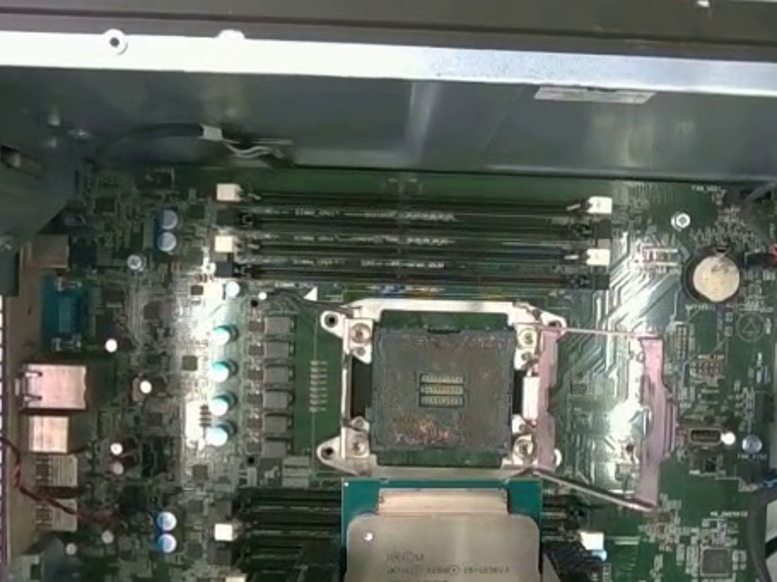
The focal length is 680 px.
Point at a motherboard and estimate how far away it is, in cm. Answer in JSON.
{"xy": [275, 338], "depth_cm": 28.5}
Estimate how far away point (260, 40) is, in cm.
13.4
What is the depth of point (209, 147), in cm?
25.9
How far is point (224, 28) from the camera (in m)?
0.134
